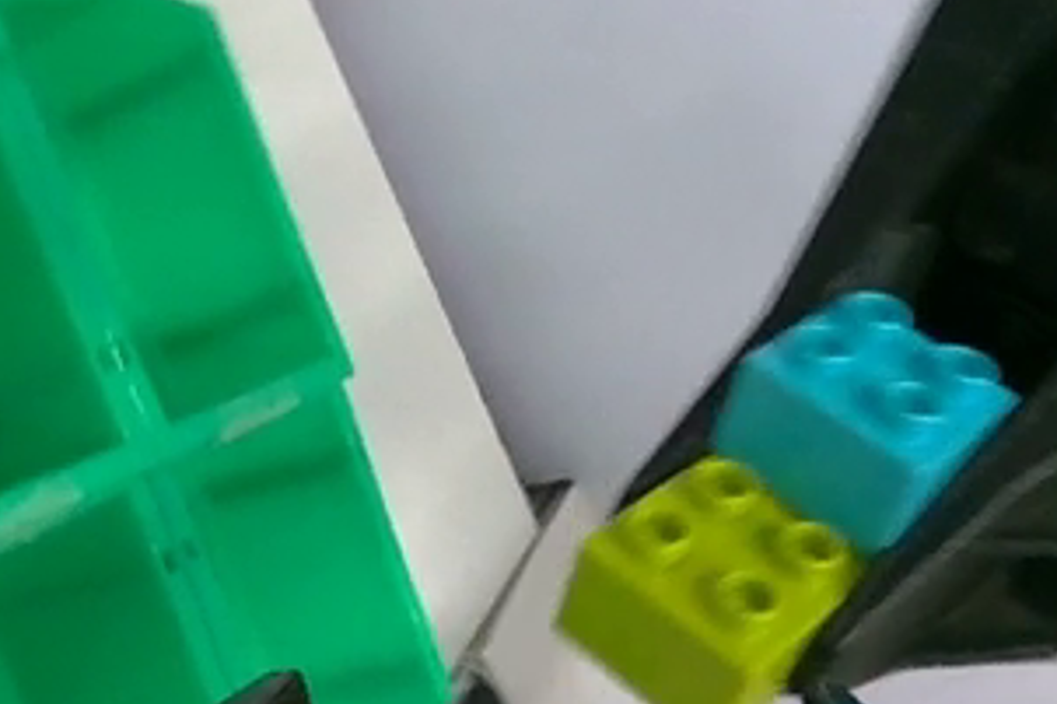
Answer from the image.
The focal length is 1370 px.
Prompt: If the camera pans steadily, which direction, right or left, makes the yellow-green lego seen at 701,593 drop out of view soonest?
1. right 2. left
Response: 2.

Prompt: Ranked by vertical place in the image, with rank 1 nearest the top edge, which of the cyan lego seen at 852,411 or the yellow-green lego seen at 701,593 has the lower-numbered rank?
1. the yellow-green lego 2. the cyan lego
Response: 2.

